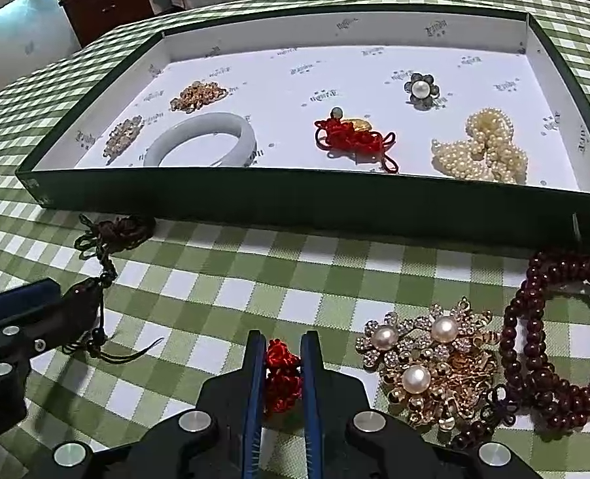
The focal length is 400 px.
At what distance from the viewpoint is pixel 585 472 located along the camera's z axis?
0.300ft

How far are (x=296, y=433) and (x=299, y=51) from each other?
0.288 metres

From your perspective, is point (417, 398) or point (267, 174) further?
point (267, 174)

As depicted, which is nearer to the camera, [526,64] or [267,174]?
[267,174]

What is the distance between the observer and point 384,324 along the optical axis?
5.45 inches

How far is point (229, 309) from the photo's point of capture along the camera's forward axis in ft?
0.533

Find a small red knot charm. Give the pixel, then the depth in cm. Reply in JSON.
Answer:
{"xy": [282, 376], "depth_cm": 11.5}

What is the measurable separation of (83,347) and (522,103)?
0.284m

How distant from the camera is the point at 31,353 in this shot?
121 mm

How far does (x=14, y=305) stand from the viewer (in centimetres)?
15.2

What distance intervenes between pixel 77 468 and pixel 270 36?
34.2 cm

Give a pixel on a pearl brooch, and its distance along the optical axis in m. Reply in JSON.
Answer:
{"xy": [433, 361], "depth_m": 0.122}

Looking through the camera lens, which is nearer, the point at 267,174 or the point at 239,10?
the point at 267,174

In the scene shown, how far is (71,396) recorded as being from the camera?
146 mm

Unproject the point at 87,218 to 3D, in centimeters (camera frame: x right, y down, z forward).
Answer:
(-12.5, -1.3, 22.2)

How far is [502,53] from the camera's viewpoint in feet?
0.864

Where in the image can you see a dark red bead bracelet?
[571, 338]

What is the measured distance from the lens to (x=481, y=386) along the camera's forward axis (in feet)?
0.377

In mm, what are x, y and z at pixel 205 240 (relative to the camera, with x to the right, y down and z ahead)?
(-43, 1, 191)

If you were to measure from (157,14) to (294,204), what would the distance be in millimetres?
2615
